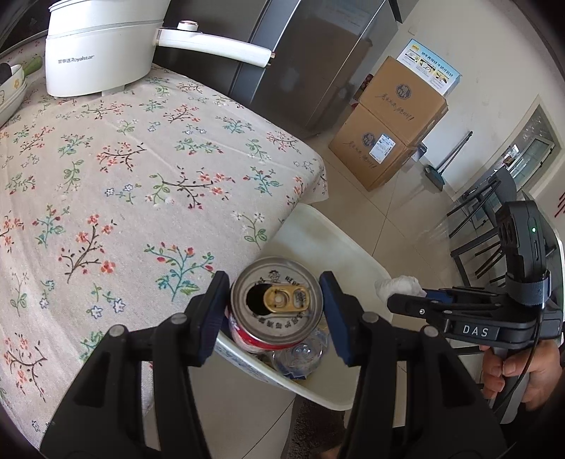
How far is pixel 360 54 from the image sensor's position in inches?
24.01

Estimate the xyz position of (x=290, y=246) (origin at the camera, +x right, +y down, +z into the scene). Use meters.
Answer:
(0.029, 0.040, 0.365)

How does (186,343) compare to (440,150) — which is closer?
(186,343)

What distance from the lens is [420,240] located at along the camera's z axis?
0.975m

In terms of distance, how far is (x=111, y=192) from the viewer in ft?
0.488

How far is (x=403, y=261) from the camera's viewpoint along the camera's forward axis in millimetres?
800

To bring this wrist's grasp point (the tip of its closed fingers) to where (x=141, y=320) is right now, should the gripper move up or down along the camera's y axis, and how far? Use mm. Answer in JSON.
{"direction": "down", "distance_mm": 27}

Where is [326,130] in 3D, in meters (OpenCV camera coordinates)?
(0.292, -0.506, 1.093)

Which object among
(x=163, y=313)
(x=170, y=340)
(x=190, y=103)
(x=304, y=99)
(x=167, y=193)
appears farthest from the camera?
(x=304, y=99)

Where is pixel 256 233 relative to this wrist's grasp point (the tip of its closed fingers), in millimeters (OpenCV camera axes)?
(-14, -25, 54)

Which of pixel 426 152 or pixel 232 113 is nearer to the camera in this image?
pixel 232 113

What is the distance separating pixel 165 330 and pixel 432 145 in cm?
274.3

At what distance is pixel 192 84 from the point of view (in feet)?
1.024

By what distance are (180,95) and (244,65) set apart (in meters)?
0.193

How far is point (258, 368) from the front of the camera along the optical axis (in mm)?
164

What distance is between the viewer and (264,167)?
24.4 cm

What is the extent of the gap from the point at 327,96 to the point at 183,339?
884 millimetres

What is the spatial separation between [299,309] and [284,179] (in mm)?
171

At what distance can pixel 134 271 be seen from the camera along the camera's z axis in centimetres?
12.5

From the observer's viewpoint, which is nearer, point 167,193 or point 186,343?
point 186,343

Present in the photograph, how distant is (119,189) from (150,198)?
0.033 meters

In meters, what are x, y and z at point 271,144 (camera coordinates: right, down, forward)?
(-0.003, -0.104, 0.279)

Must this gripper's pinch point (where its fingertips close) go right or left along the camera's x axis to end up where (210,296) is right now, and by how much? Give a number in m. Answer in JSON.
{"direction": "left", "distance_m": 0.028}

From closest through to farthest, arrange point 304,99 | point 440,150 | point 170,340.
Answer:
point 170,340 → point 304,99 → point 440,150

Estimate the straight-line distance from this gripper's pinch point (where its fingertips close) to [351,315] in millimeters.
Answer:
60

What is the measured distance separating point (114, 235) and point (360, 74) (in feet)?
3.652

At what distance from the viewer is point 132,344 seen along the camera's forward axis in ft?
0.208
